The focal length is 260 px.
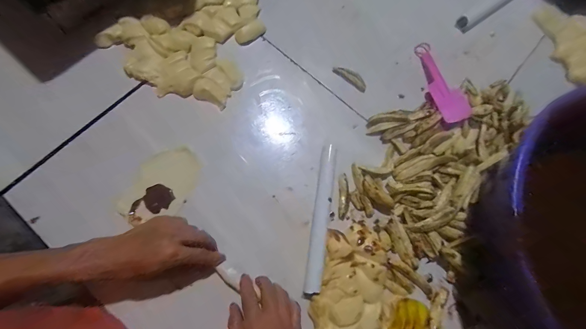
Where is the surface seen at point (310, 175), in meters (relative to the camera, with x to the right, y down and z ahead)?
(0.030, 0.019, 0.453)

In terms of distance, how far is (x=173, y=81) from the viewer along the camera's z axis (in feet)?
1.542

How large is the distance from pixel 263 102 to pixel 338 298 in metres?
0.346

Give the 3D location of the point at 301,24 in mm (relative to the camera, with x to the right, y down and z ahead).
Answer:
(18, -293, 547)

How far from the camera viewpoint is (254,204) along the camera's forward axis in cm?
44.8

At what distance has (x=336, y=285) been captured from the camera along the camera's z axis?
38.8 cm

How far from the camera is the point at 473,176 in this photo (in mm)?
425

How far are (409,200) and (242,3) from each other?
1.626 feet

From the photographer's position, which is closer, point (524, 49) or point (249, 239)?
point (249, 239)

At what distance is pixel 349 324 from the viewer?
378 millimetres

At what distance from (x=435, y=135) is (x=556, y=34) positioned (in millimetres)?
381

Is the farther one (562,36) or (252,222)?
(562,36)

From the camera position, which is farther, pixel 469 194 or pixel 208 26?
pixel 208 26

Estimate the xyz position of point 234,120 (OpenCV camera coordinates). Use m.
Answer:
(-0.105, -0.079, 0.473)

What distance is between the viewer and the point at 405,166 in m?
0.457

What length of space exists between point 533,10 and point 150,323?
0.932m

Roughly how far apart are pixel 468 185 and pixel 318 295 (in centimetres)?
29.7

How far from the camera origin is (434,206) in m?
0.426

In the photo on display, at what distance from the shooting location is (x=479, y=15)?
0.553 meters

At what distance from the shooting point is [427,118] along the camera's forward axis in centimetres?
46.7

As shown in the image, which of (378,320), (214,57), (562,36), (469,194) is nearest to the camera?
(378,320)

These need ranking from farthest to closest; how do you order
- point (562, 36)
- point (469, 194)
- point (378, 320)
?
point (562, 36)
point (469, 194)
point (378, 320)

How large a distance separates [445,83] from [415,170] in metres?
0.191
